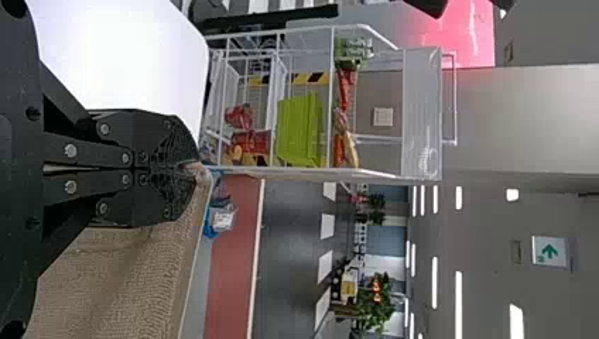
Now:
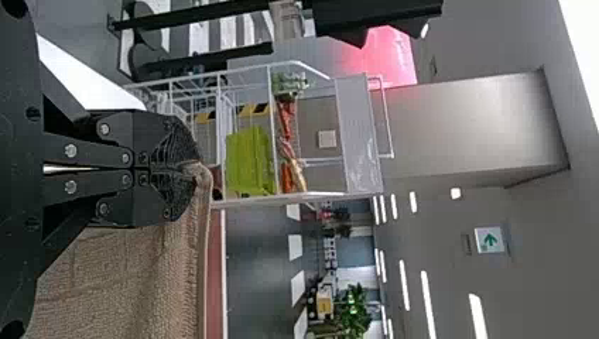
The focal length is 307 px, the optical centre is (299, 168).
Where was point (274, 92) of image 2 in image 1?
[336, 58]
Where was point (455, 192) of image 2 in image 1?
[512, 194]
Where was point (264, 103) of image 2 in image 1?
[321, 72]
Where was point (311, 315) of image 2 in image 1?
[334, 295]
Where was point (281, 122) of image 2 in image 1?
[340, 91]
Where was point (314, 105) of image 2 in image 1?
[373, 79]
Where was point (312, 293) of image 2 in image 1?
[338, 274]
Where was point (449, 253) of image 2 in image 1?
[493, 258]
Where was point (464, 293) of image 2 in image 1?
[504, 302]
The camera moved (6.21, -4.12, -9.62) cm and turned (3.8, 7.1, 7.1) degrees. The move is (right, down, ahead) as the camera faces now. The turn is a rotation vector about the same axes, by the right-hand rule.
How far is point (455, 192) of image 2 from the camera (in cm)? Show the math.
In image 1: (512, 194)
Lens distortion: small
Corrected for the turn = (512, 194) rotated by (-3.8, -7.1, -7.1) degrees = (463, 189)
Disparity in x = 463 - 455 = 8 px, too small to triangulate
Depth by eye ~ 386.7 cm
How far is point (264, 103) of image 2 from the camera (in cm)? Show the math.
In image 1: (321, 72)
Lens distortion: small
Corrected for the turn = (321, 72) rotated by (-3.8, -7.1, -7.1) degrees = (272, 94)
Disparity in y = 94 - 103 = -9 px, too small to triangulate
Depth by eye ~ 233.5 cm
